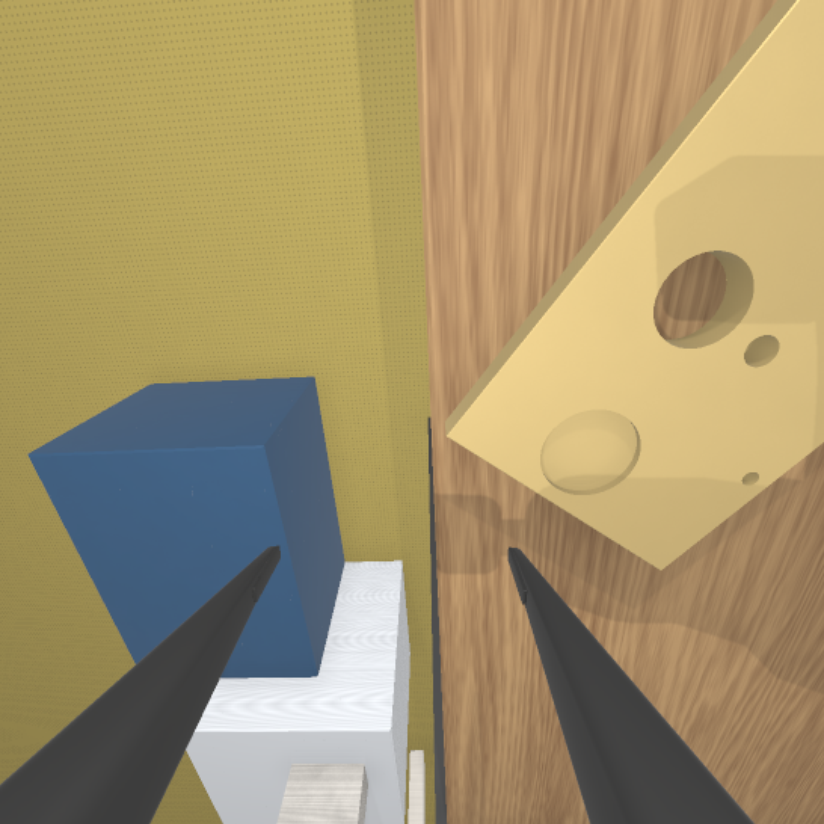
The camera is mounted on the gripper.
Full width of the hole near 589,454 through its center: 0.042 m
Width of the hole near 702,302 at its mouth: 0.035 m
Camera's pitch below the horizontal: 66 deg
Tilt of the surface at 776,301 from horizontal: 0 deg
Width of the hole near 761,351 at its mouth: 0.013 m
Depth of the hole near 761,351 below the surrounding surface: 0.014 m
